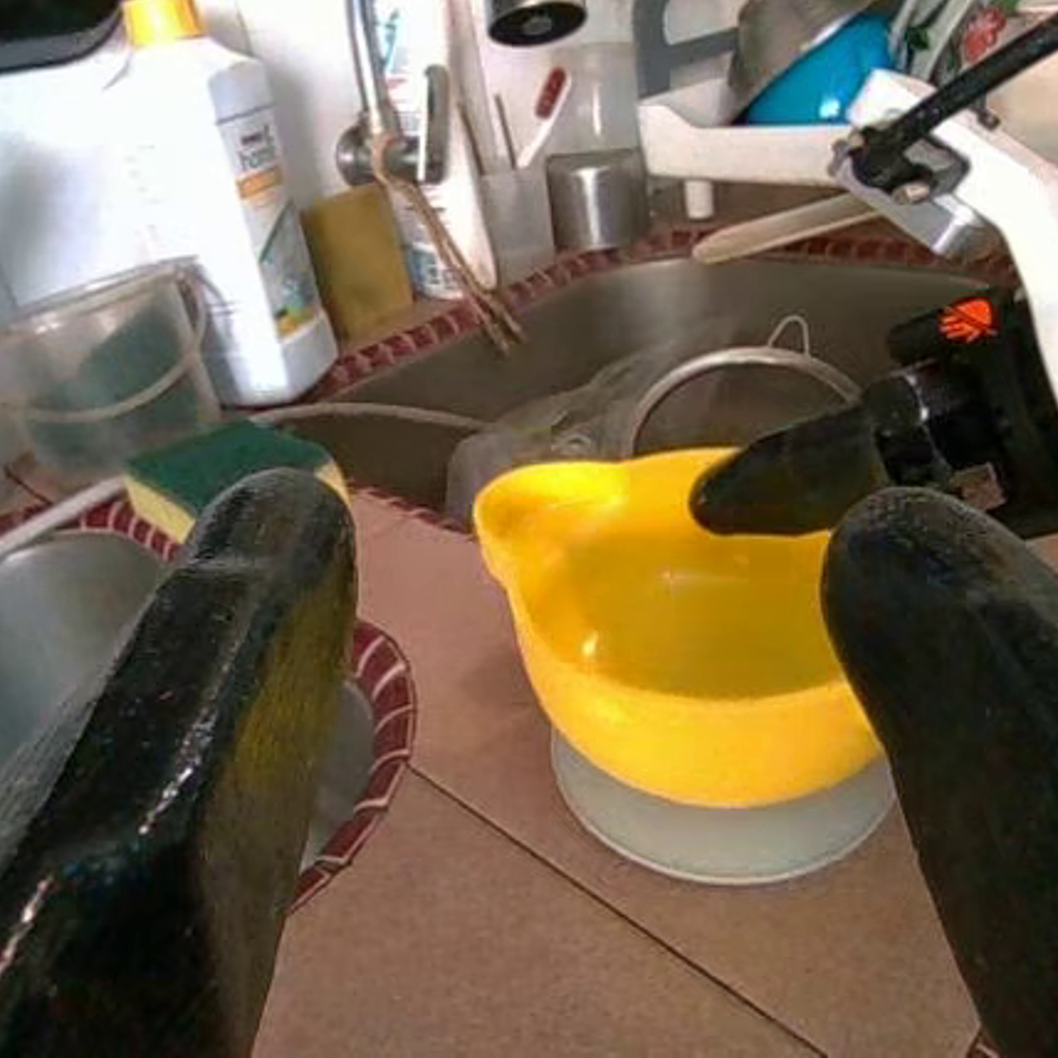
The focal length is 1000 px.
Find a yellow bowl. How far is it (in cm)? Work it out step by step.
Position in the image: (676, 641)
Edges: (633, 462), (740, 883)
Apparent size = √((740 − 633)² + (883 − 462)²) = 434 px
Actual size ≈ 11.6 cm
Distance from the camera = focal length × actual size ÷ apparent size = 1000 × 11.6 ÷ 434 = 26.7 cm
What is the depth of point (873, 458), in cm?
23.8
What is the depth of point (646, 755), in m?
0.21
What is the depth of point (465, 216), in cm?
70.5
